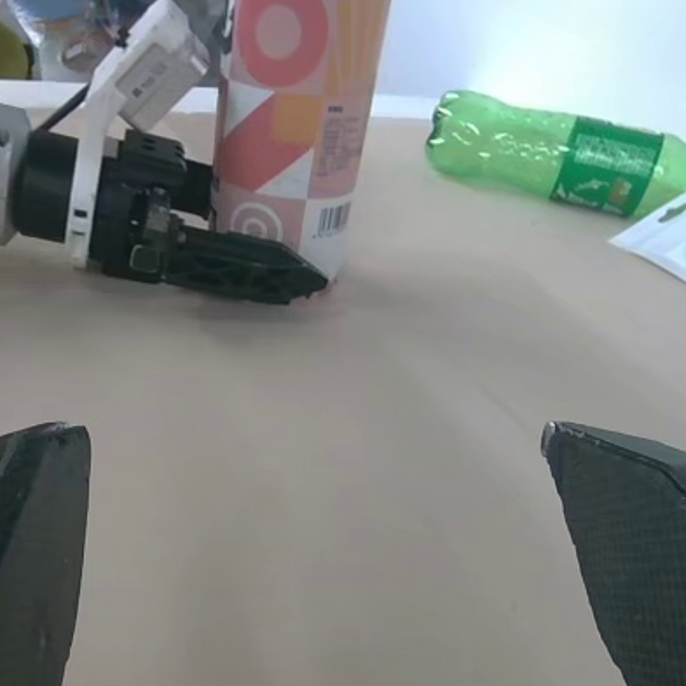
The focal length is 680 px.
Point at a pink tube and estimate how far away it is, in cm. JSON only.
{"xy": [299, 68], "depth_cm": 25.8}
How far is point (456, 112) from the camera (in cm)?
50.7
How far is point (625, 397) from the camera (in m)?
0.269
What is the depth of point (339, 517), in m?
0.197
